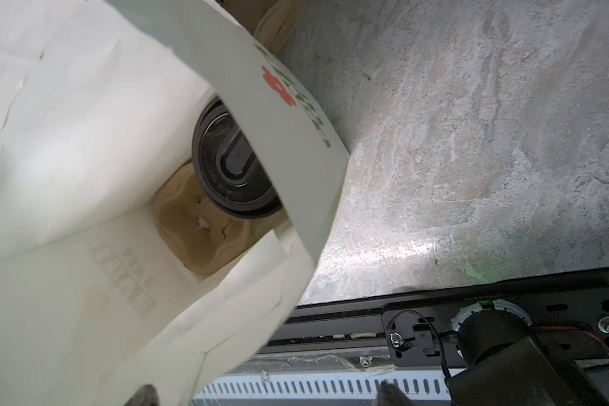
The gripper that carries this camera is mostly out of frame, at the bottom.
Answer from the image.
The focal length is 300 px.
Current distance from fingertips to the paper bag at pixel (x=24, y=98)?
Estimated at 15 centimeters.

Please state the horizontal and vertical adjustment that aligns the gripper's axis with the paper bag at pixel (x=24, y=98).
The gripper should go 11 centimeters left and 8 centimeters up.

